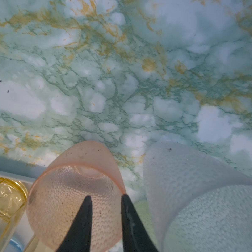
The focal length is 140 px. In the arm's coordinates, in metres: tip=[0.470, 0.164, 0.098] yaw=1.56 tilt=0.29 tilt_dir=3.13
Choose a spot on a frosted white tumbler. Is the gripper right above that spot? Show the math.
Frosted white tumbler: pixel (199, 185)
Spot straight below the gripper: (104, 152)
Error right in the picture ≈ 0.053 m
Error up in the picture ≈ 0.020 m (measured in the arm's xy plane; from this camera angle, the point appears below the landing spot)
Picture right, in the arm's axes = (cos(yaw), sin(yaw)) = (cos(1.56), sin(1.56)) = (0.011, 1.000)
Picture up, in the arm's axes = (-sin(yaw), cos(yaw)) = (-1.000, 0.011)
Move = error right × picture right + error up × picture up = 0.053 × (0.011, 1.000) + 0.020 × (-1.000, 0.011) = (-0.019, 0.053) m
Goal = tip + move = (0.470, 0.164) + (-0.019, 0.053) = (0.451, 0.217) m
Length of the move = √((-0.019)² + 0.053²) = 0.056 m
Lined up (within 0.02 m)? 0.056 ≥ 0.02, so no
